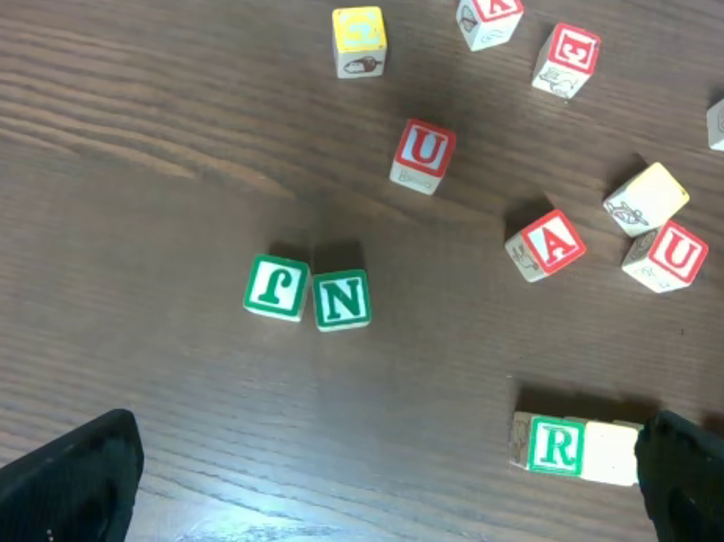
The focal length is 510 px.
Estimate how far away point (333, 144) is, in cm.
32.3
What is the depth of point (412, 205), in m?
0.320
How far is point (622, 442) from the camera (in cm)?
27.2
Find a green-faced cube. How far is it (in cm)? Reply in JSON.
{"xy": [278, 278], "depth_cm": 27.3}
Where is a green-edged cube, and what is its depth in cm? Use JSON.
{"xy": [549, 439], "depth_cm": 26.9}
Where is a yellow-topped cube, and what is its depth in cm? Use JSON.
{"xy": [358, 33], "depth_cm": 30.6}
